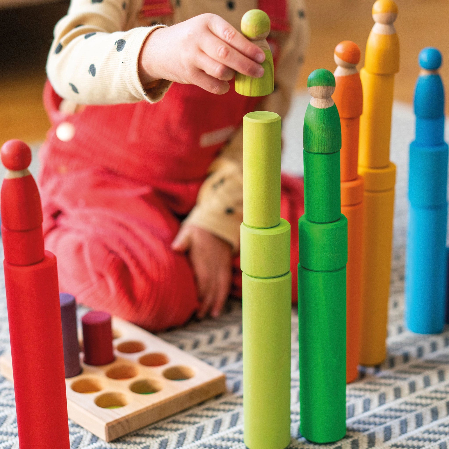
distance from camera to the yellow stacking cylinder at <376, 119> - 88 cm
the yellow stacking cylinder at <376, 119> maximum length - 7 cm
